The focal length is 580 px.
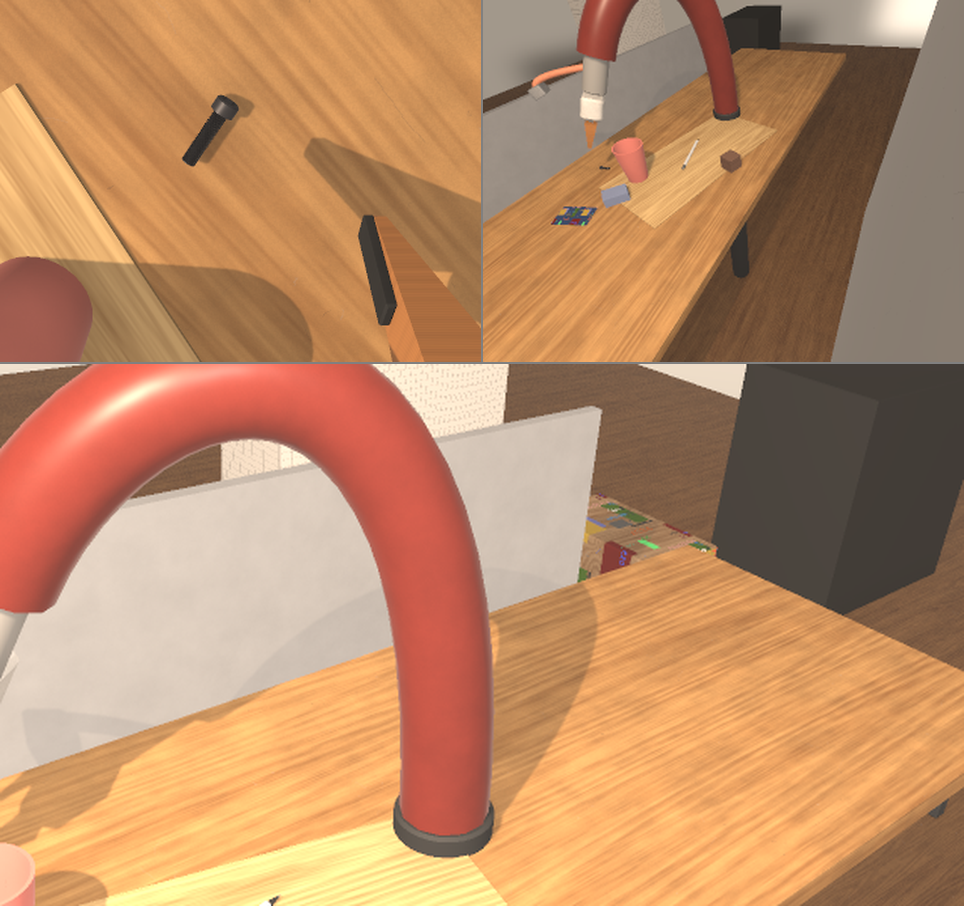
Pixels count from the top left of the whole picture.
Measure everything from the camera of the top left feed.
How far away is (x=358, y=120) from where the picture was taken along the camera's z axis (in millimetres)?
214

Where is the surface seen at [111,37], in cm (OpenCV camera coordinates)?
(-4.7, -5.3, 20.9)

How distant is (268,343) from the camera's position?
0.820 feet

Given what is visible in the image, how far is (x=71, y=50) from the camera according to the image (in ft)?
0.696

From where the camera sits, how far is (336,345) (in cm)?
24.8

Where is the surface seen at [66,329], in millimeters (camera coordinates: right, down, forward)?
(-65, 55, 215)

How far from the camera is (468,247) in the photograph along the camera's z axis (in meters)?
0.228

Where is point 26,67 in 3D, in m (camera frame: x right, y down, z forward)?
(-0.081, -0.043, 0.215)

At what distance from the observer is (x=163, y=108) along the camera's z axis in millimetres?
218

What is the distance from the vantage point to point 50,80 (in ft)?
0.711

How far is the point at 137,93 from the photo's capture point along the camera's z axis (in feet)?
0.709

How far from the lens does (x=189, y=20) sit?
0.674 feet
